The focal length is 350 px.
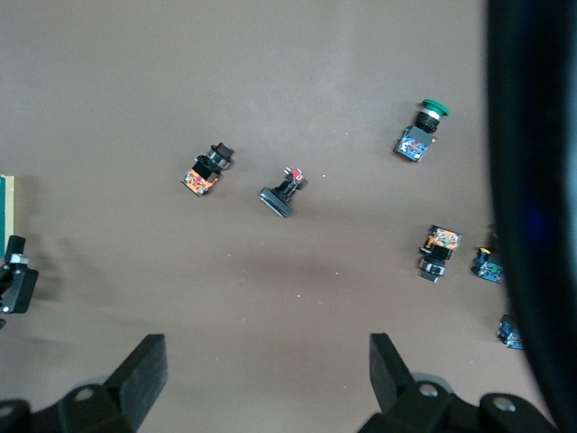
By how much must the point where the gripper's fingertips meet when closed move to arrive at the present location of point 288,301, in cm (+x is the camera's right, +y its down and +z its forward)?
(0.8, 6.8, 36.7)

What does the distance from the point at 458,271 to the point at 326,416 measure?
0.313 metres

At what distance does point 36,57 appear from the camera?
0.480 m

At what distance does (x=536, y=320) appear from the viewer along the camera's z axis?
19.1 cm

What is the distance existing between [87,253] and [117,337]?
0.143 meters

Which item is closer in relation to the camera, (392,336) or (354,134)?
(354,134)

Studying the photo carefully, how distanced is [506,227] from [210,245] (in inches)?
15.92

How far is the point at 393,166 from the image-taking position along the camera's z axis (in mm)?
491

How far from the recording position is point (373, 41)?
0.465 metres

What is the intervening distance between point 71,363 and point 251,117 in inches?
19.25

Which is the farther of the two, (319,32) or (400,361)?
(319,32)

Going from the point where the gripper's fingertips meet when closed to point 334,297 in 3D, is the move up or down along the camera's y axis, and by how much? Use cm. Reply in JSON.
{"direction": "down", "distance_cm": 6.0}

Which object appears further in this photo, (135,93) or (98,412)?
(135,93)

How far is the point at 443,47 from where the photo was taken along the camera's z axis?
1.520 ft

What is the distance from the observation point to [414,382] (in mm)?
116

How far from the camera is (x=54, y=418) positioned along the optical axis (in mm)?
100

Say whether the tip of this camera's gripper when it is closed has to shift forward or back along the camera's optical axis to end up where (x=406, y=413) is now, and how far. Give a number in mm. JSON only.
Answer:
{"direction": "back", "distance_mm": 69}

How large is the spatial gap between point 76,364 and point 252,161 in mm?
440

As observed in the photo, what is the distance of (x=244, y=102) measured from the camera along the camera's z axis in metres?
0.483

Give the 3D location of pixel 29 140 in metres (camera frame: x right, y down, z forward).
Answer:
(-0.378, -0.112, 0.500)

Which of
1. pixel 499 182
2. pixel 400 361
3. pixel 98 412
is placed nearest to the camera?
pixel 98 412

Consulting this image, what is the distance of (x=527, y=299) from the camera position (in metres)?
0.194

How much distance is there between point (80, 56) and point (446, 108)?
1.647 ft

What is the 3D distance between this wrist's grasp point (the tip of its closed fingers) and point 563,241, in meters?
0.162

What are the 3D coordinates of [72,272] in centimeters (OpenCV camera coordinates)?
(-33.7, 8.5, 53.4)

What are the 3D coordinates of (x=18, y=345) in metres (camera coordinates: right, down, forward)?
(-0.440, 0.205, 0.559)

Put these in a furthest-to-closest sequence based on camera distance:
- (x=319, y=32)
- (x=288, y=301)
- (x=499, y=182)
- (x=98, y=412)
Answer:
1. (x=288, y=301)
2. (x=319, y=32)
3. (x=499, y=182)
4. (x=98, y=412)
